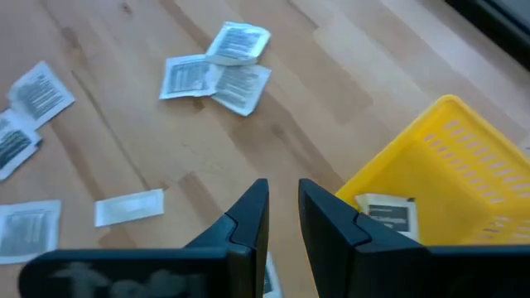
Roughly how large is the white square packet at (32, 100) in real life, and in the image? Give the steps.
Physical size ≈ 5.0 cm
Opposite edges: (18, 113), (59, 79)
Apparent size = sqrt((59 - 18)^2 + (113 - 79)^2) = 53 px
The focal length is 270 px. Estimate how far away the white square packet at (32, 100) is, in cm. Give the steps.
Depth = focal length * physical size / apparent size = 270 * 5.0 / 53 = 25.5 cm
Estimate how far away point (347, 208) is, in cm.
7.9
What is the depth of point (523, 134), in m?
0.246
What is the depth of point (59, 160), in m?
0.250
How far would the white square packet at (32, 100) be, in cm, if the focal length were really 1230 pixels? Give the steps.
Depth = focal length * physical size / apparent size = 1230 * 5.0 / 53 = 116.0 cm
